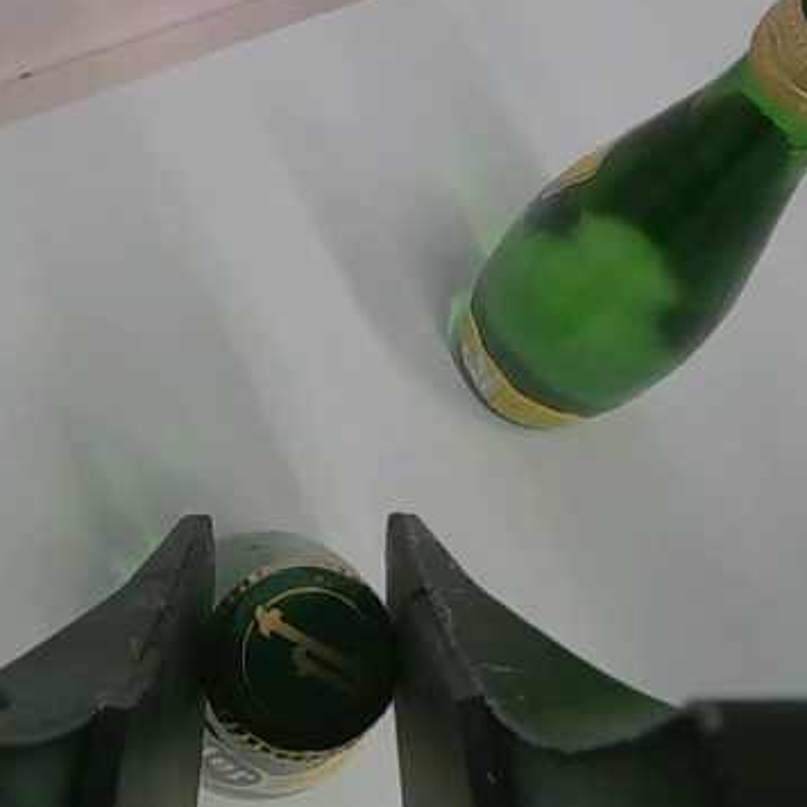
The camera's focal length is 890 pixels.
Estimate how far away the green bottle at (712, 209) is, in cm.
21.6
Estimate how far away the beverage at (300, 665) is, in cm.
12.3
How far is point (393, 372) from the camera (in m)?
0.326
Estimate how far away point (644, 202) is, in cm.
21.6
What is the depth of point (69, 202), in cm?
33.2
